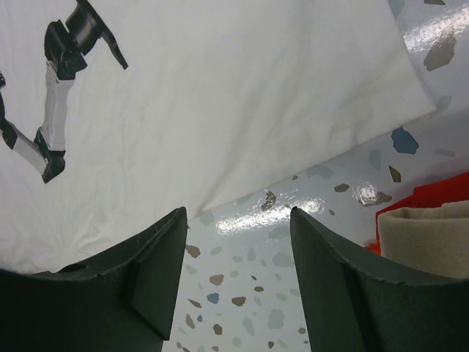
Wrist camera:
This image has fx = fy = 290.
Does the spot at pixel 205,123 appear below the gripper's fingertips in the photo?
no
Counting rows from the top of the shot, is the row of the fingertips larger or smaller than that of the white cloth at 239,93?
larger
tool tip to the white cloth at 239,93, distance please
4.5 inches
